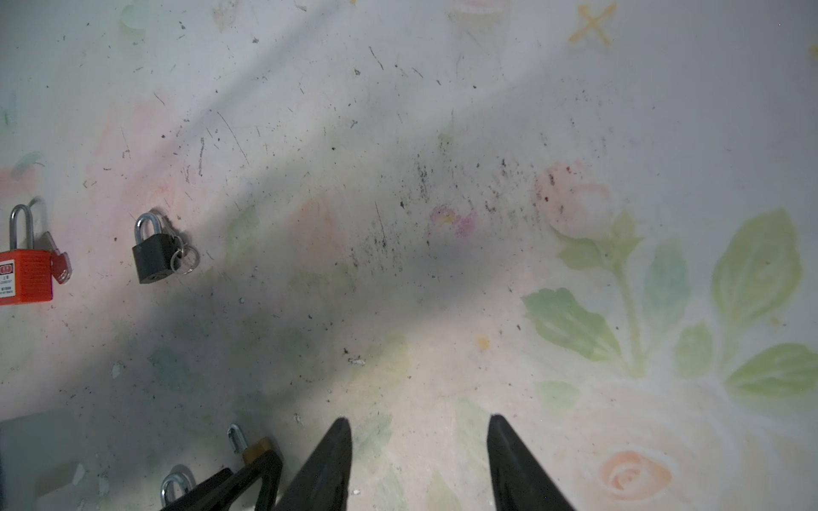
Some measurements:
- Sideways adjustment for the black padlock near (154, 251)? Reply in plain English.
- That's 20.0 centimetres to the left.
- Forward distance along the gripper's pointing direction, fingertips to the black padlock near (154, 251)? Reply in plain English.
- Still 14.4 centimetres.
